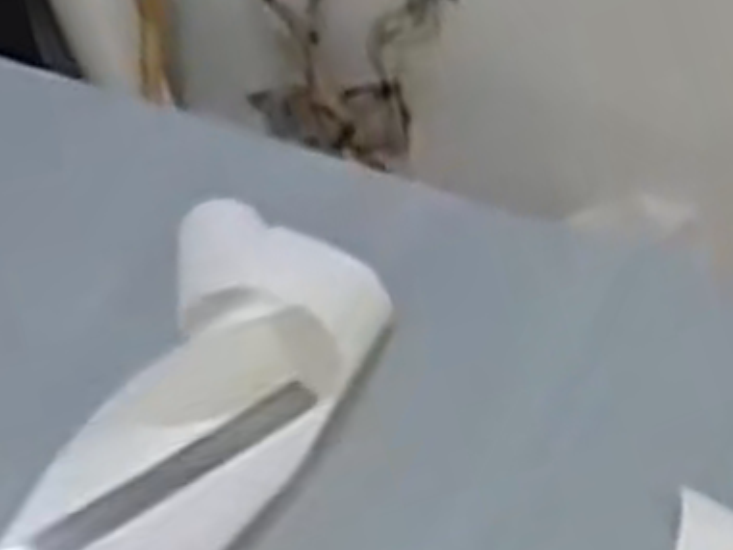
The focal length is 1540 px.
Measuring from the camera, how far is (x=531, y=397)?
1.048 meters

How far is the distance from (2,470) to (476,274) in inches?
14.21

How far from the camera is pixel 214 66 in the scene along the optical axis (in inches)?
84.54

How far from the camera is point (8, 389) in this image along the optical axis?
111.8cm

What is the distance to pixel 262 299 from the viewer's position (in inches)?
40.22

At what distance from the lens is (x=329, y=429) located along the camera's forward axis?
102.2cm

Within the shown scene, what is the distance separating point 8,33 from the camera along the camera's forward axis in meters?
2.116

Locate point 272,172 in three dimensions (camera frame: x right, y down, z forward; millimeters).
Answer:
(-73, -81, 1225)

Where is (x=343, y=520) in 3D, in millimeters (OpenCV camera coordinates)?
(-14, 152, 955)

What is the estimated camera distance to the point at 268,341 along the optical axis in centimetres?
101.2

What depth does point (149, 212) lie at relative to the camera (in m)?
1.219

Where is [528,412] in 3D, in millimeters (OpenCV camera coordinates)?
(110, 93, 1036)

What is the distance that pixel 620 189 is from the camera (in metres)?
2.213

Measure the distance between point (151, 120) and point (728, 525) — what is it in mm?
618
